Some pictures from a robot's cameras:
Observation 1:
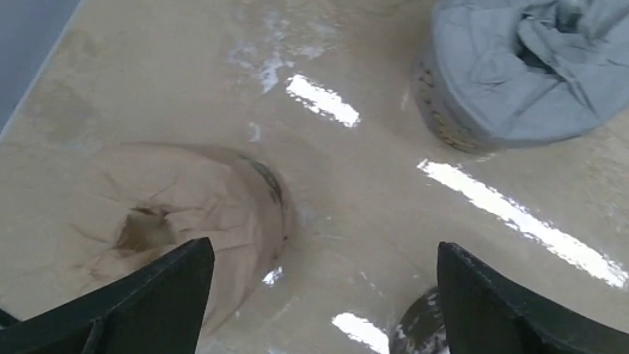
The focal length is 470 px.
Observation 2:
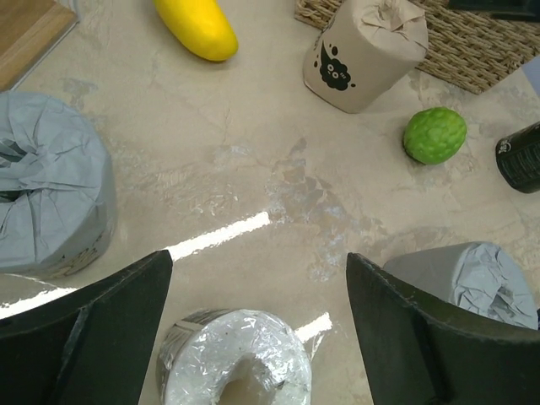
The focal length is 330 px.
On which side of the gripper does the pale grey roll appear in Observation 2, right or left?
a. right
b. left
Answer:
b. left
